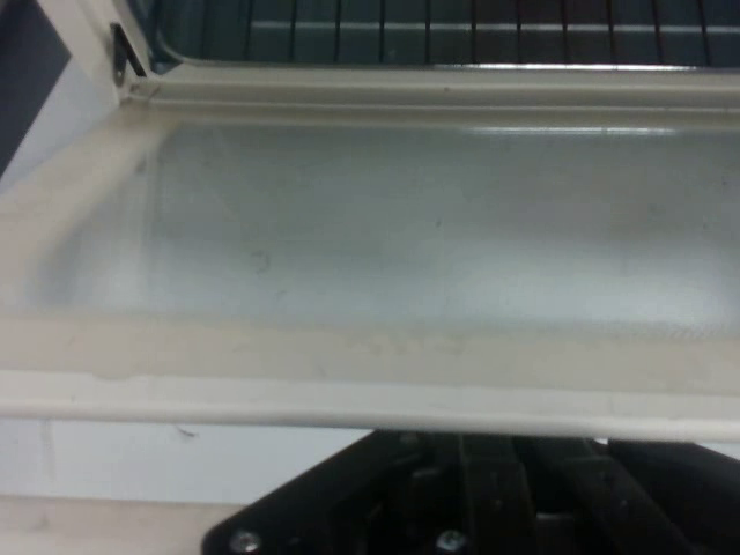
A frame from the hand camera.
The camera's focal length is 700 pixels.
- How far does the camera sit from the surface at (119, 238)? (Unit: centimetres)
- I'd say 37.8cm.
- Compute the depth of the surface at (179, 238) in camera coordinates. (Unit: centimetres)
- Around 37.8cm.
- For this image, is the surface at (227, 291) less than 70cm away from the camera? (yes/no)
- yes
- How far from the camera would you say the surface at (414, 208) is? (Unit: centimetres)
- I'd estimate 38.1cm.
